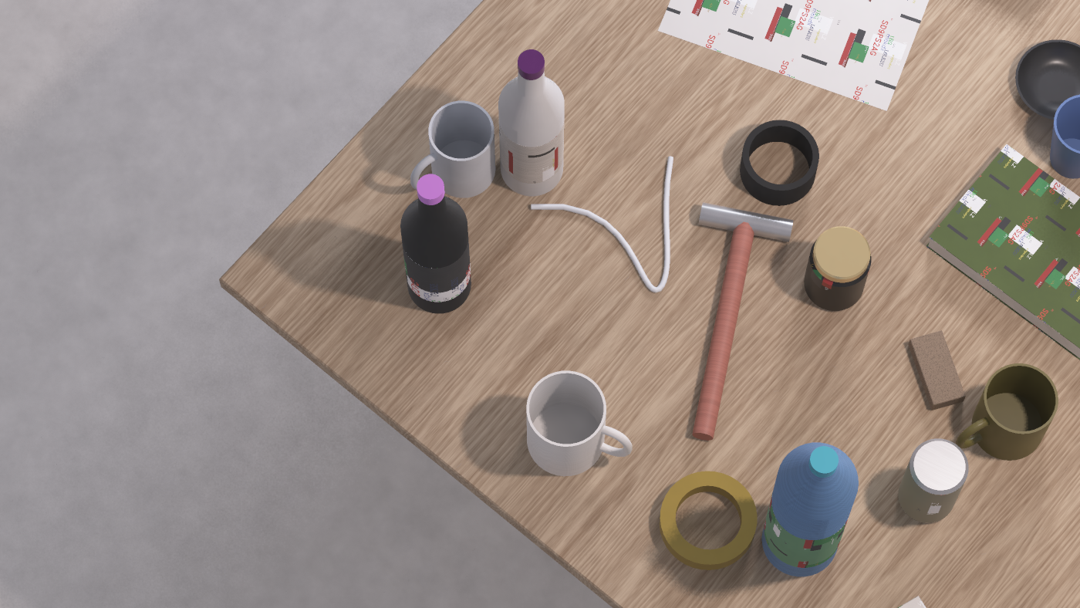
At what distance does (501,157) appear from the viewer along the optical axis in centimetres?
350.2

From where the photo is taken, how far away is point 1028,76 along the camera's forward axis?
11.785 feet

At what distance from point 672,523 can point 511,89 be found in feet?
1.733

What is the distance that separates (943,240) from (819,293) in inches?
6.61

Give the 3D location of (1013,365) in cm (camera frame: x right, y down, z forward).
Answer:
(54.0, 7.0, 336.4)

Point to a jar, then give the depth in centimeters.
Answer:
(838, 268), 340.0 centimeters

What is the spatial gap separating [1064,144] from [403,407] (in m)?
0.833

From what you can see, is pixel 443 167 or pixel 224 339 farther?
pixel 224 339

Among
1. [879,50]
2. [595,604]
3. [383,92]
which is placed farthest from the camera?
[383,92]

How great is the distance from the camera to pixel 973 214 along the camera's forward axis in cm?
350.4

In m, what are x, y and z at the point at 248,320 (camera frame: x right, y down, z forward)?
(-0.438, 0.025, 4.436)

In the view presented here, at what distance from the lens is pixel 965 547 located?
3.395m

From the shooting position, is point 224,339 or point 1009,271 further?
point 224,339

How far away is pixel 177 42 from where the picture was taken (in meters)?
4.595

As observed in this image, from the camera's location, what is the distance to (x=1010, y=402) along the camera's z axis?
3452 millimetres

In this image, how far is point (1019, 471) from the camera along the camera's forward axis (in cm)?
342.7

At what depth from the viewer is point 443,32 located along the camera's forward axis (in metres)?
4.601

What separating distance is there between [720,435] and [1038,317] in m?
0.400
